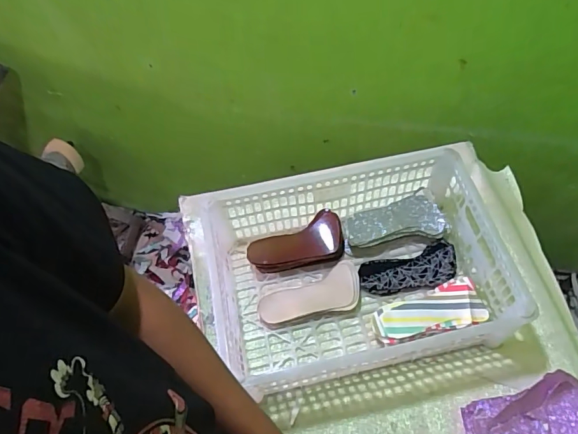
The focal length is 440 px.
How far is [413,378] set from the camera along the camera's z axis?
671 millimetres

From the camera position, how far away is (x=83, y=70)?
3.781 feet

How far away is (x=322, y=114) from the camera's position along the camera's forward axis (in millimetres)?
1124

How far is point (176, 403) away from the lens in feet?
1.162

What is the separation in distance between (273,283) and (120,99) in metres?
0.747

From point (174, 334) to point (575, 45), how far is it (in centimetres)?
87.6

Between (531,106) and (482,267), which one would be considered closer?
(482,267)

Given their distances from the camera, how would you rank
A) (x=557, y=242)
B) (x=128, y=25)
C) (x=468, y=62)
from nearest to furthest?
1. (x=468, y=62)
2. (x=128, y=25)
3. (x=557, y=242)

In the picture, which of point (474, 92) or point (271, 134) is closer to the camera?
point (474, 92)

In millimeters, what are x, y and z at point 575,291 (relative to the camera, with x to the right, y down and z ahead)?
(958, 251, 1414)

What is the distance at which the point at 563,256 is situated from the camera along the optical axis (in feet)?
4.545

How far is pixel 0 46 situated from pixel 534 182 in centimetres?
141.6

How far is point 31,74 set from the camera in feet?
4.015

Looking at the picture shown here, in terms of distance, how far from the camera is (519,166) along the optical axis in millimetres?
1090

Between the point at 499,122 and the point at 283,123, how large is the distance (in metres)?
0.524

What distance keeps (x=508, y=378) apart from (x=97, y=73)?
114.1cm

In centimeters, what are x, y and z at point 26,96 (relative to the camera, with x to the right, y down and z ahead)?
(-74.2, -33.7, 129.3)

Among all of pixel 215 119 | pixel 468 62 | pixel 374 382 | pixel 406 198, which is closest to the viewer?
pixel 374 382

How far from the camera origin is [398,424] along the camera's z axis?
637 millimetres

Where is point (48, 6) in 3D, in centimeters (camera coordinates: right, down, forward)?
(-54.1, -47.1, 104.4)

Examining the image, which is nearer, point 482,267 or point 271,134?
point 482,267

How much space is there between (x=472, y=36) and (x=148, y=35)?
2.376ft

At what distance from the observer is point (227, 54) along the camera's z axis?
1090 mm
